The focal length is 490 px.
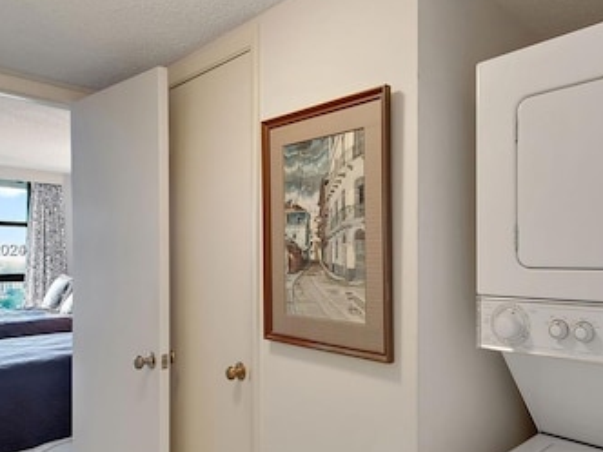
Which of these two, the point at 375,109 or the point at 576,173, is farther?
the point at 375,109

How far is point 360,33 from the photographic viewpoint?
1.39 m

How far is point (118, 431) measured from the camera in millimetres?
2190

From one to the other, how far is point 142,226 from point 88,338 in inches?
27.8

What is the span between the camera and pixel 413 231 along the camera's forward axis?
1.23 m

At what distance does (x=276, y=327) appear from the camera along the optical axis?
5.29ft

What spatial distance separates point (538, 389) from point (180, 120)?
1754 millimetres

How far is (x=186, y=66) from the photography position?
2191 millimetres

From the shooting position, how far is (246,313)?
5.92ft

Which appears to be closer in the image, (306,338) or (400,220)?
(400,220)

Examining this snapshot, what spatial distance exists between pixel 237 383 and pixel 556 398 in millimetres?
1121

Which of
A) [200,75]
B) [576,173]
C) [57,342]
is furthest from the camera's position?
[57,342]

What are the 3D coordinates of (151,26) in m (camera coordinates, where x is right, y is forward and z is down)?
(-0.53, 1.93, -0.73)

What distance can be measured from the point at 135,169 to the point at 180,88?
1.32 feet

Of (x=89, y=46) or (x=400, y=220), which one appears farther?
(x=89, y=46)

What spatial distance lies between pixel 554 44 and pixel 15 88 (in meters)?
2.34

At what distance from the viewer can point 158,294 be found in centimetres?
199

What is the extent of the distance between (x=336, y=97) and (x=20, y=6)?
3.76 feet

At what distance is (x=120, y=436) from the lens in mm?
2180

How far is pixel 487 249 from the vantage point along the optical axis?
1119 mm

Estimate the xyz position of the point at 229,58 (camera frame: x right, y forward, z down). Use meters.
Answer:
(-0.25, 1.93, -0.62)

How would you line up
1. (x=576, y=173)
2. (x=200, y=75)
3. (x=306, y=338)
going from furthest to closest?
(x=200, y=75), (x=306, y=338), (x=576, y=173)

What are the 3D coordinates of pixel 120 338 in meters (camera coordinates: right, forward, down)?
(-0.74, 2.19, 0.48)
